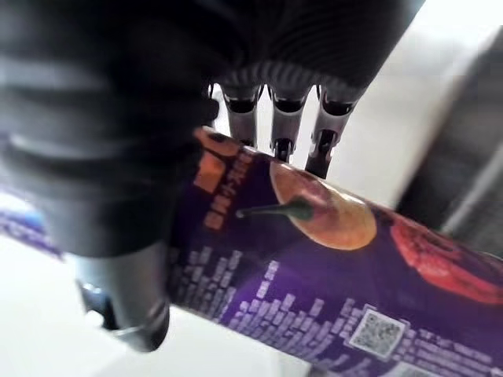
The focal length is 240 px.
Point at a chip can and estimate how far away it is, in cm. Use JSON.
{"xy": [330, 267], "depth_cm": 8.4}
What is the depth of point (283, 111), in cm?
12.9
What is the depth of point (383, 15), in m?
0.060
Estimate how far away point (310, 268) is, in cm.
8.3
